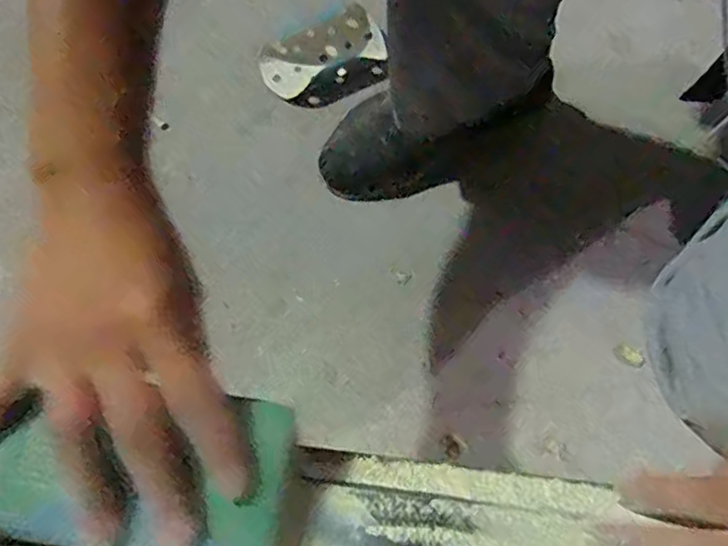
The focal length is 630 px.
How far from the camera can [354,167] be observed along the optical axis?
2.101 feet

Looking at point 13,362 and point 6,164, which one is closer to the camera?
point 13,362

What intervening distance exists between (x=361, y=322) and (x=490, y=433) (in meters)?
0.16

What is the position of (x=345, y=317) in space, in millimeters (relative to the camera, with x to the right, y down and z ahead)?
(-19, 44, 626)

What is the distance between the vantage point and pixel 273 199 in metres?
0.69

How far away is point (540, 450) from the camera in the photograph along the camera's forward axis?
0.58 m

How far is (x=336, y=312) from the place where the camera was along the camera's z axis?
62.7 centimetres

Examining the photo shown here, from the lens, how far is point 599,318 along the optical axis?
629 mm

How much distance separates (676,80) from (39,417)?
77.0cm

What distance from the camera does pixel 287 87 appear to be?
0.70 metres

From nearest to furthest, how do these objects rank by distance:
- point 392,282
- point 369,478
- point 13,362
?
point 13,362 → point 369,478 → point 392,282

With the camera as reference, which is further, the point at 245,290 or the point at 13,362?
the point at 245,290

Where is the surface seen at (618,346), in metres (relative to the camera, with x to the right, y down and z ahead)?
(0.246, 0.070, 0.618)

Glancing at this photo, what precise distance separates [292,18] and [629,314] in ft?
1.68

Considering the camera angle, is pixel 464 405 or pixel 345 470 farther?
pixel 464 405

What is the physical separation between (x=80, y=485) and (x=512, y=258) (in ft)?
1.58

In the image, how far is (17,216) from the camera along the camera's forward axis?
2.140 feet

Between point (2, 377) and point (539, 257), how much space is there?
0.51 m

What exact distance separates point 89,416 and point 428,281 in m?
0.41

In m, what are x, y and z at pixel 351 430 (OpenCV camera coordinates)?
(-0.011, 0.145, 0.587)

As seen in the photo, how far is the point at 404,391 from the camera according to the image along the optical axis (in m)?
0.60

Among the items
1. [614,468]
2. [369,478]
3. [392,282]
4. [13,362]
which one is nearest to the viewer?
[13,362]

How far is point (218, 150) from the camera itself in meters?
0.70
